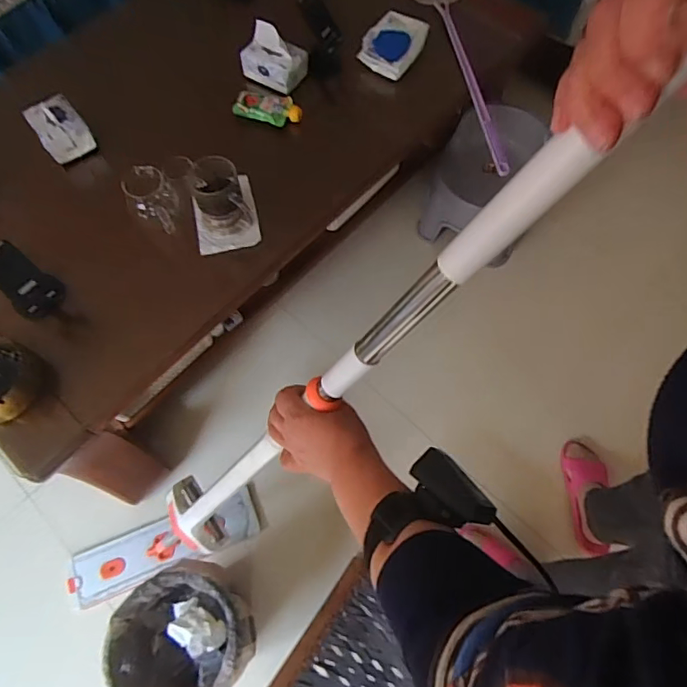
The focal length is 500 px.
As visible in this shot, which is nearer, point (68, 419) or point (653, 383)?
point (68, 419)

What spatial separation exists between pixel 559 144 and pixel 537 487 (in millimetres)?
1174

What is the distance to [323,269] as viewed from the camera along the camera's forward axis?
1.52 m

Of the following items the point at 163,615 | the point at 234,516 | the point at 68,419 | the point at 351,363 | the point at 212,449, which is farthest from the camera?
the point at 212,449

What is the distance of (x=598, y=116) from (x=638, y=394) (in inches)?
48.29

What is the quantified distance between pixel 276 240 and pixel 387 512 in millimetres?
690

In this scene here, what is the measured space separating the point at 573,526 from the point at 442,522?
38.29 inches

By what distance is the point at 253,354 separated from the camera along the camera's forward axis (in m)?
1.47

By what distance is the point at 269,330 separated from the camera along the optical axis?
1478 millimetres

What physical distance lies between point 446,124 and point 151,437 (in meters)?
1.11

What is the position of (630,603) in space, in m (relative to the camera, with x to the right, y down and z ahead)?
(0.103, 0.093, 0.179)

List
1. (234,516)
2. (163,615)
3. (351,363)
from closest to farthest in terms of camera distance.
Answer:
(351,363), (163,615), (234,516)

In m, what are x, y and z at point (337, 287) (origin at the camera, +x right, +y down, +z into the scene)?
(-0.019, -0.175, 1.549)

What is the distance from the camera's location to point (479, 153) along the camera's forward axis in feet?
4.56

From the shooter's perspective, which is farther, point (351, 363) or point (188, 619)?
point (188, 619)

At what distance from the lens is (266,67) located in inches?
43.32

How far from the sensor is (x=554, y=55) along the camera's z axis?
166.7 cm

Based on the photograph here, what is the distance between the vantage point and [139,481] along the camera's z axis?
1.19 meters

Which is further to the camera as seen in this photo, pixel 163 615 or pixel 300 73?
pixel 300 73

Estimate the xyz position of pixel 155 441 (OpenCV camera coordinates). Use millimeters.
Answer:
(-490, 254, 1302)

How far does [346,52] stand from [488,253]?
994 mm

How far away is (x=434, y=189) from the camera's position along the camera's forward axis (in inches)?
57.22

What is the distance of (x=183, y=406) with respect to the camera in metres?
1.36
